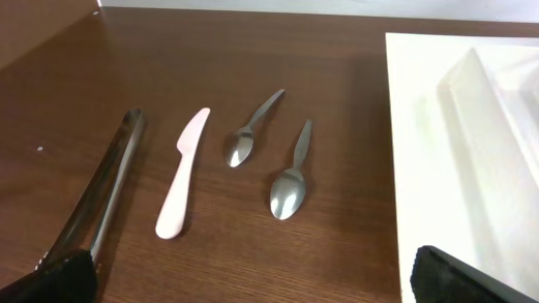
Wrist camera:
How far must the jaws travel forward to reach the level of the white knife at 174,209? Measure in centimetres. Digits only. 15.8
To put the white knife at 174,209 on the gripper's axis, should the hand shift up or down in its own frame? down
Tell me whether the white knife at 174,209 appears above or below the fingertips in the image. above
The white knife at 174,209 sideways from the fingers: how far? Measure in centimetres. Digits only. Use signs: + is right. -6.8
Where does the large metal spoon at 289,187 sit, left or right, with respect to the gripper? right
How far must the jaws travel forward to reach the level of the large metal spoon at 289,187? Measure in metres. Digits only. 0.162
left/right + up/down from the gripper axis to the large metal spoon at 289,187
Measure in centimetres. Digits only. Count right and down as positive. (2.7, 7.8)
